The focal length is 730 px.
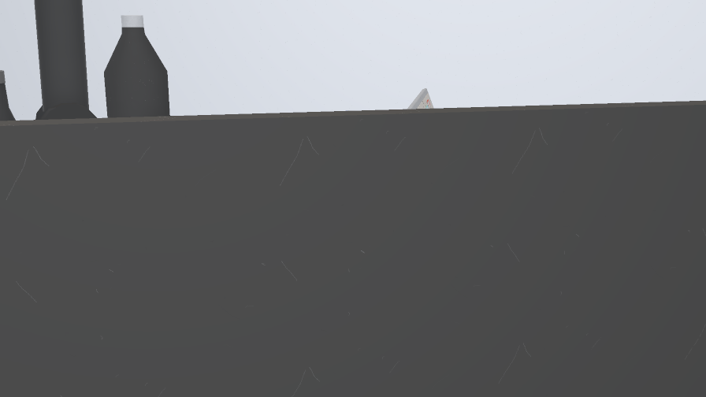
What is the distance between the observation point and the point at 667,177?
0.54 m

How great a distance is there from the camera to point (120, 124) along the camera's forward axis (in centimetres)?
43.6

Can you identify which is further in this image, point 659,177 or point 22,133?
point 659,177

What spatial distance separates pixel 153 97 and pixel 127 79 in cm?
4.2

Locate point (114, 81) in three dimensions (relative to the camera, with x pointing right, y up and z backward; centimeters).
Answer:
(-33.1, 16.3, -101.2)

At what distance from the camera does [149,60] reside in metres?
1.02

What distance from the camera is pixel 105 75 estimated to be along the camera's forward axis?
102.2 cm

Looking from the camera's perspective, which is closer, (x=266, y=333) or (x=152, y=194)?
(x=152, y=194)

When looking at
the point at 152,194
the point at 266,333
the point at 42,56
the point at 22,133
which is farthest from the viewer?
the point at 42,56

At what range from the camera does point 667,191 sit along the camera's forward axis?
0.54 metres

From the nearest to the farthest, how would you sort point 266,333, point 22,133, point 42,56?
point 22,133 < point 266,333 < point 42,56

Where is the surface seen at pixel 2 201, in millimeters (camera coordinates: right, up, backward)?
(-207, -2, -430)

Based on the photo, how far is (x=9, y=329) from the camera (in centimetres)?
45.1

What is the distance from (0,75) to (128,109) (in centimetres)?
20.6

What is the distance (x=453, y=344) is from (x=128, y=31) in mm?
709

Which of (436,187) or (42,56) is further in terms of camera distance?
(42,56)

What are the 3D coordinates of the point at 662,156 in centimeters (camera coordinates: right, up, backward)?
(22.7, 3.1, -53.4)

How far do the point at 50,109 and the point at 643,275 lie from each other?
0.62m

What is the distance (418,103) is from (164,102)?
37.6cm

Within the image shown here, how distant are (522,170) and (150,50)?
2.251 feet

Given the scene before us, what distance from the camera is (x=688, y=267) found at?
566 mm

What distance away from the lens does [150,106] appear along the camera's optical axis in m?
1.03

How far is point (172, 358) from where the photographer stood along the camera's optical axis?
481mm
